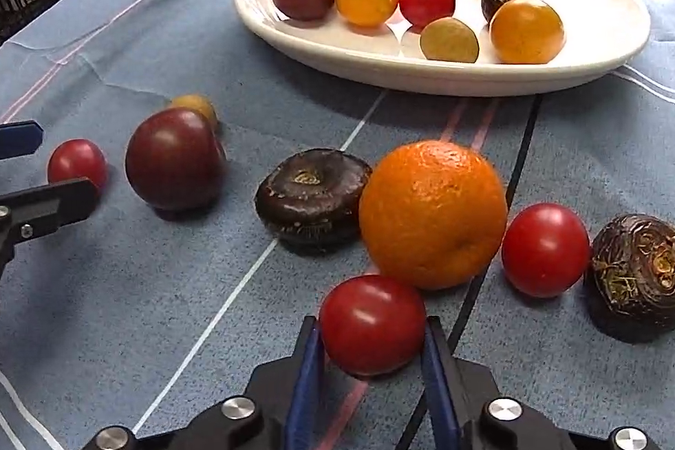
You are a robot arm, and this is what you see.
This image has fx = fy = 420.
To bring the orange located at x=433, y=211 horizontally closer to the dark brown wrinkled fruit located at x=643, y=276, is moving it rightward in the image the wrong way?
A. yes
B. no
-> B
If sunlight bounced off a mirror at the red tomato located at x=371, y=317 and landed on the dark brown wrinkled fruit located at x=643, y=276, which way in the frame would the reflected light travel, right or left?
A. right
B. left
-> A
